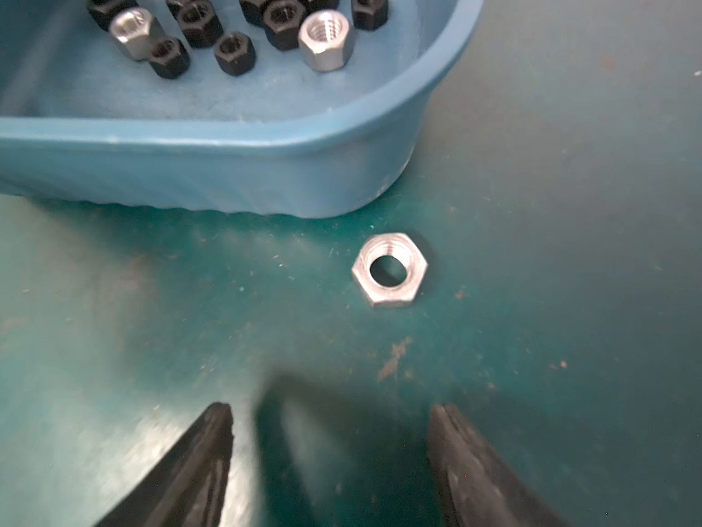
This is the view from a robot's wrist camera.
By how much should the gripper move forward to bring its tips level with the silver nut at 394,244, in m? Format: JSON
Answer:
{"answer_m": 0.042}
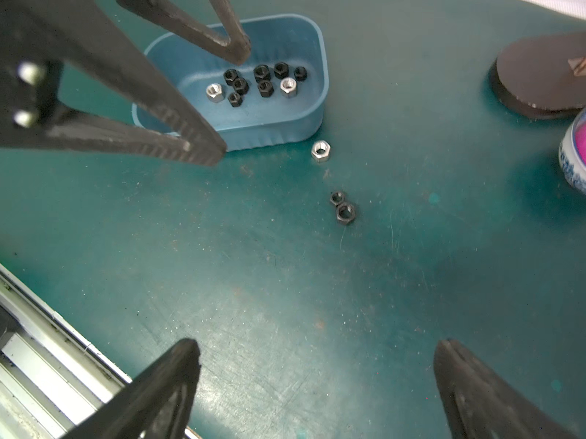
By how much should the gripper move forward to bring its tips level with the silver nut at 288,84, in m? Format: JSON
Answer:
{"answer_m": 0.365}
